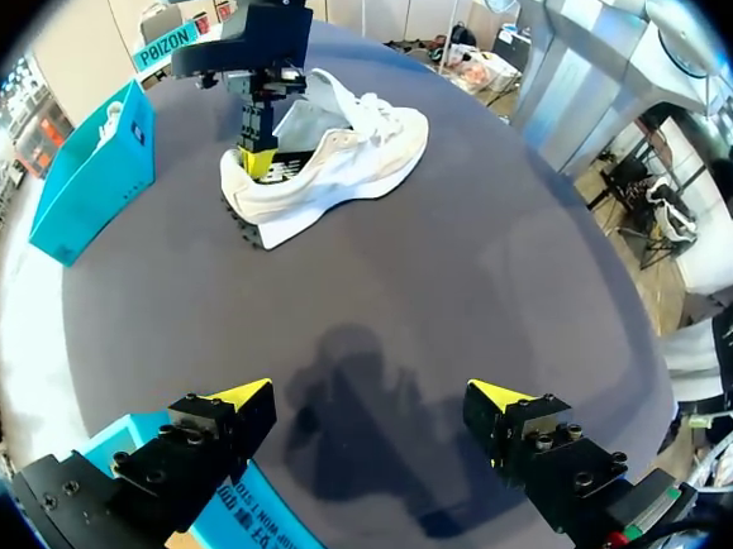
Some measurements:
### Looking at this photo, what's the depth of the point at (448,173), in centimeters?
~36.1 centimeters

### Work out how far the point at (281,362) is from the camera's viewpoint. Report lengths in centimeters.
~26.5 centimeters

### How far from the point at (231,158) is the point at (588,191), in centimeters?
~212.6 centimeters

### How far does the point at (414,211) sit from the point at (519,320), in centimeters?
~19.2 centimeters

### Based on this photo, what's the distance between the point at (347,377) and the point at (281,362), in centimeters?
~7.2 centimeters

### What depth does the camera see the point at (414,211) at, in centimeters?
~33.5 centimeters

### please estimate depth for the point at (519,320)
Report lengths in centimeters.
~28.7 centimeters

